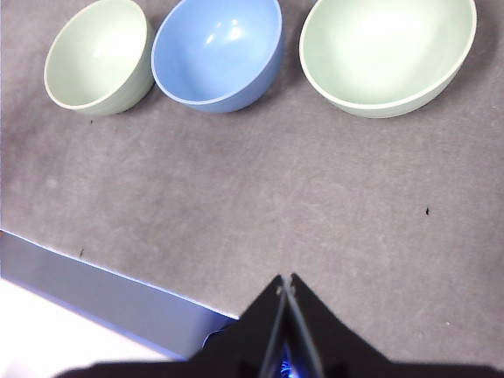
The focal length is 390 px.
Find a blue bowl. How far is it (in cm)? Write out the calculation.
Location: (219, 48)
Endpoints: (151, 56), (282, 56)
Span in the image = 282 − 151 = 131 px
Real span ≈ 13.1 cm
Depth = focal length × real span / span in the image = 390 × 13.1 / 131 = 39.0 cm
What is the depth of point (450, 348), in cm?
28.7
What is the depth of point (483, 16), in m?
0.349
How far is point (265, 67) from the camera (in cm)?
35.1
